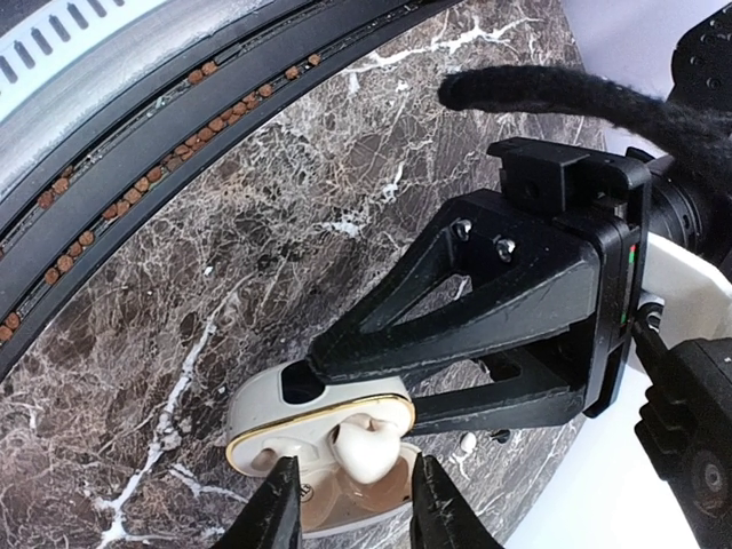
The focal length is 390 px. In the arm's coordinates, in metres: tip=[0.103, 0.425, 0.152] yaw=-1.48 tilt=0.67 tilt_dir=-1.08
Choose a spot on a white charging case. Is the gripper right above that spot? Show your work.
White charging case: at (280, 416)
Spot straight below the gripper: (350, 469)
Gap right in the picture ≈ -0.013 m
Gap up in the picture ≈ 0.015 m
Picture right, in the arm's axes = (cos(yaw), sin(yaw)) = (cos(-1.48), sin(-1.48)) = (0.091, -0.996)
Picture up, in the arm's axes = (-sin(yaw), cos(yaw)) = (0.996, 0.091)
Move = gap right · picture right + gap up · picture up = -0.013 · (0.091, -0.996) + 0.015 · (0.996, 0.091) = (0.014, 0.014) m
New position = tip + move = (0.103, 0.425) + (0.014, 0.014) = (0.117, 0.439) m
Distance to move = √(0.014² + 0.014²) = 0.01980 m
Lined up (within 0.02 m)? 0.01980 < 0.02, so yes
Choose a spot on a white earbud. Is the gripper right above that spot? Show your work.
White earbud: at (367, 451)
Spot straight below the gripper: (350, 469)
Gap right in the picture ≈ 0.004 m
Gap up in the picture ≈ 0.006 m
Picture right, in the arm's axes = (cos(yaw), sin(yaw)) = (cos(-1.48), sin(-1.48)) = (0.091, -0.996)
Picture up, in the arm's axes = (-sin(yaw), cos(yaw)) = (0.996, 0.091)
Move = gap right · picture right + gap up · picture up = 0.004 · (0.091, -0.996) + 0.006 · (0.996, 0.091) = (0.006, -0.003) m
New position = tip + move = (0.103, 0.425) + (0.006, -0.003) = (0.109, 0.422) m
Distance to move = √(0.006² + (-0.003)²) = 0.007 m
Lined up (within 0.02 m)? 0.007 < 0.02, so yes
